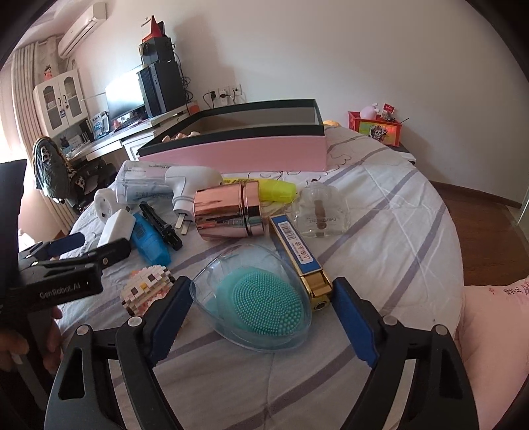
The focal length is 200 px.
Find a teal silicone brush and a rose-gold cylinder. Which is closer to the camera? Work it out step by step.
Teal silicone brush: at (256, 300), depth ~ 9.5 cm
Rose-gold cylinder: at (226, 211), depth ~ 14.4 cm
Compare the depths: 9.5 < 14.4
Answer: teal silicone brush
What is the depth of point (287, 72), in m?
1.03
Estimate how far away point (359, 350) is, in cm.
6.5
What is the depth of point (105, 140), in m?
1.03
